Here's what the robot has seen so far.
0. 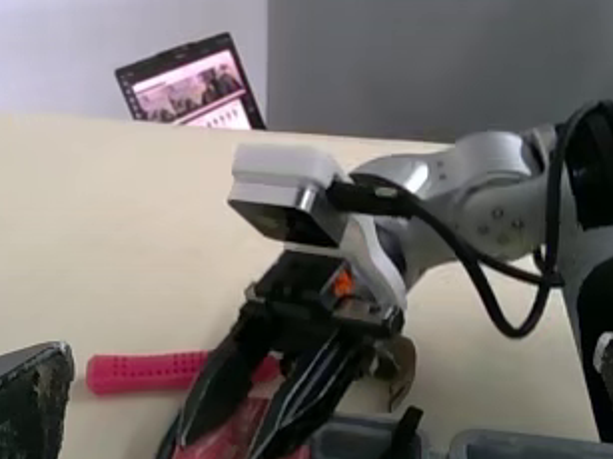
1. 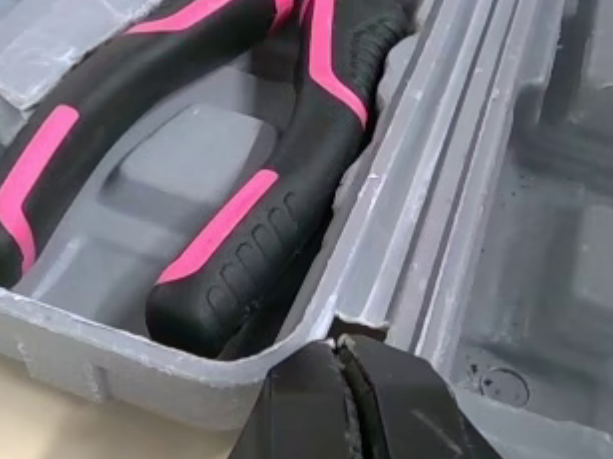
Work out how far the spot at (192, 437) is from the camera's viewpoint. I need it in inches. Approx. 4.6 in.
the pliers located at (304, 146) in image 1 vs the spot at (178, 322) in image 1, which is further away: The pliers located at (304, 146) in image 1.
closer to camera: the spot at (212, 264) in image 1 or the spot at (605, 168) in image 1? The spot at (212, 264) in image 1.
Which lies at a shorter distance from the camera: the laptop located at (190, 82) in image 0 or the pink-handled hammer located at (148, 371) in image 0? The pink-handled hammer.
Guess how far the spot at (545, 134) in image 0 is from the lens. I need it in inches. Approx. 14.3 in.
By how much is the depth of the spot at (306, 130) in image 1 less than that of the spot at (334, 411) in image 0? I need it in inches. 8.6 in.
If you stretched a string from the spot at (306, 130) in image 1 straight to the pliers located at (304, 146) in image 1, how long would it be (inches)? Approx. 0.2 in.
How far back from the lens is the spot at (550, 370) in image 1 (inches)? Approx. 5.0 in.
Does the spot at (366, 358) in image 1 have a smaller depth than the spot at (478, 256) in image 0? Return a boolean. True
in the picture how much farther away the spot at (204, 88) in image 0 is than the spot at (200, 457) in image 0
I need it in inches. Approx. 29.6 in.
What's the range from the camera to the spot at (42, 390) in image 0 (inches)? Approx. 3.6 in.
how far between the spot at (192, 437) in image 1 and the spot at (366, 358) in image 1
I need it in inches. Approx. 1.5 in.
